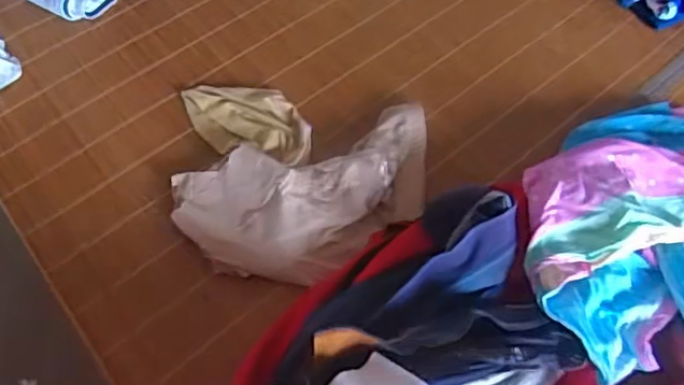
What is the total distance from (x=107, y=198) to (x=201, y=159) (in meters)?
0.130

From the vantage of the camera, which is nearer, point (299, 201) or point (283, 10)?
point (299, 201)

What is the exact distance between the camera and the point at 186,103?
2.797 feet

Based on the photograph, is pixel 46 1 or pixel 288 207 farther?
pixel 46 1

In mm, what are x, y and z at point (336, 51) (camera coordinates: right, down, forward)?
(-11, -209, 934)

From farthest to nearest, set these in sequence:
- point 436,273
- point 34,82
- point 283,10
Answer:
point 283,10 > point 34,82 > point 436,273

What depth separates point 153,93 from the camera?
0.862 metres

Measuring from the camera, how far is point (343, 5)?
3.221 feet

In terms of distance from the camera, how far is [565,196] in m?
0.760

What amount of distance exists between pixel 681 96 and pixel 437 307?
532 mm

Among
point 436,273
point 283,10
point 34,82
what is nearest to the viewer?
point 436,273

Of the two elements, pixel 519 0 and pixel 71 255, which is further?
pixel 519 0

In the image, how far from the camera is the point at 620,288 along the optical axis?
75.3 cm

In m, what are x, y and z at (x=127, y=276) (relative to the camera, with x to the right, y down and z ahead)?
(-0.252, 0.098, 0.732)

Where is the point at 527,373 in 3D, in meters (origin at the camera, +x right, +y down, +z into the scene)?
(0.175, 0.173, 0.678)

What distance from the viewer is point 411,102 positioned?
0.880 metres

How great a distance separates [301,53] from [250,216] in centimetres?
29.3

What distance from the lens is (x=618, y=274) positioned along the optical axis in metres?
0.754

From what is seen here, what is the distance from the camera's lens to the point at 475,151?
88.2cm

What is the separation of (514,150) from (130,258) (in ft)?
1.691

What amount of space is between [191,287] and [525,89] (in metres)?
0.538

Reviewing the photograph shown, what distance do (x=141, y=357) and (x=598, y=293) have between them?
49.1 cm

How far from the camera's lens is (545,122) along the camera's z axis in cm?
90.9
